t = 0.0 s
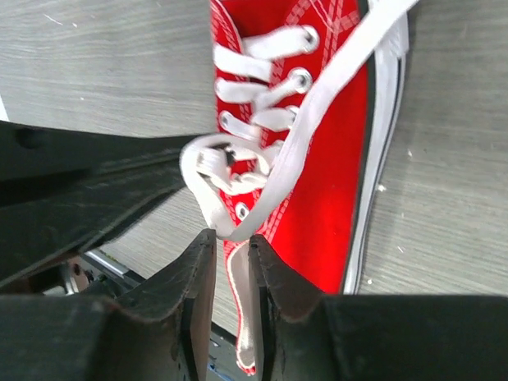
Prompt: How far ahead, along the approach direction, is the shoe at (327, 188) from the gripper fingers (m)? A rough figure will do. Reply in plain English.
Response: Counting only the direction the gripper points, the shoe at (327, 188) is ahead of the jaw tips by 0.03 m.

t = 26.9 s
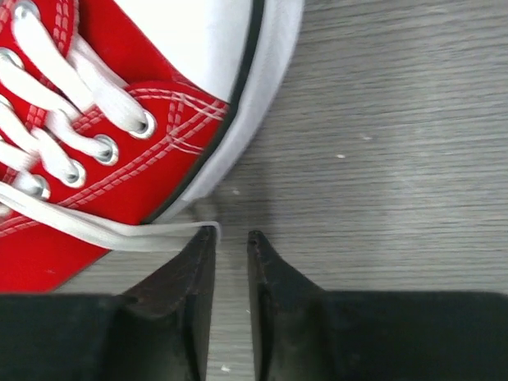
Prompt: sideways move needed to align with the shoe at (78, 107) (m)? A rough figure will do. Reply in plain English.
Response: The left-right offset of the shoe at (78, 107) with respect to the end effector is 0.05 m left.

